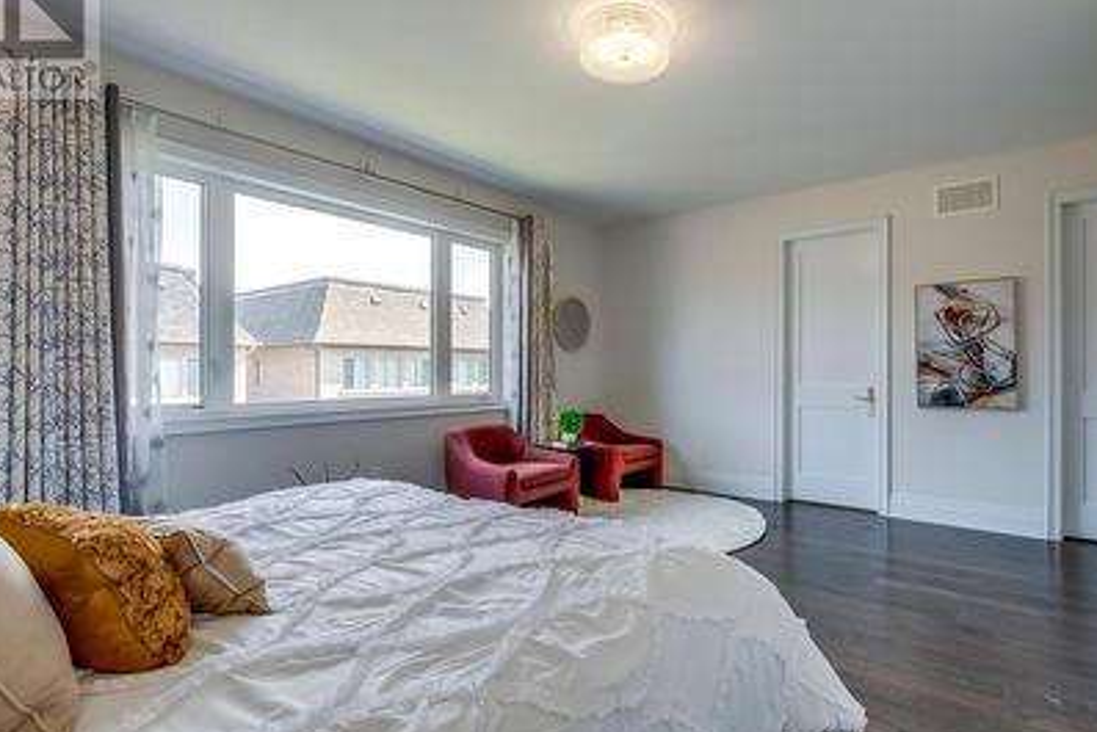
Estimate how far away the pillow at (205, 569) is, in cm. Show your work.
Endpoints: (155, 525), (268, 611)
Real span ≈ 28.7 cm
Span in pixels = sqrt((268 - 155)^2 + (611 - 525)^2) = 142 px
Focal length ≈ 620 px
Depth = focal length * real span / span in pixels = 620 * 28.7 / 142 = 125.3 cm
